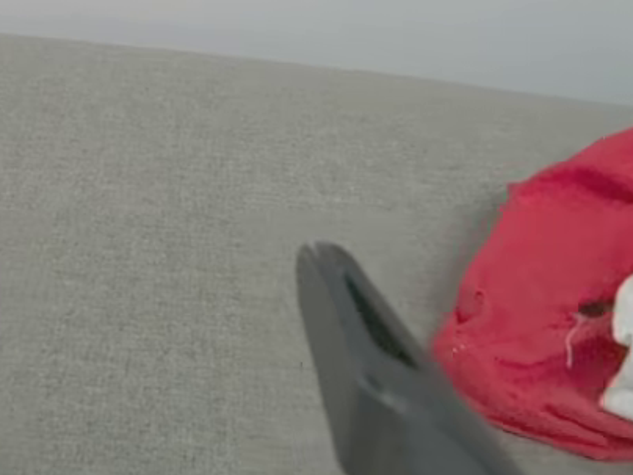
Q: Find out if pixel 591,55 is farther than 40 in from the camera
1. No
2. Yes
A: 1. No
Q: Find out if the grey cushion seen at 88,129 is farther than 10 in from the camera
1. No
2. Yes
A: 2. Yes
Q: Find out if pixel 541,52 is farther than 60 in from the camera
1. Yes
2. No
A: 2. No
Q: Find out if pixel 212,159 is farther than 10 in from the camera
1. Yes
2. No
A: 1. Yes
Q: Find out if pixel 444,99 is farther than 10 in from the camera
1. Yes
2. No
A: 1. Yes
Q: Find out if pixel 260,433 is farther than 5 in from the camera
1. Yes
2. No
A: 1. Yes
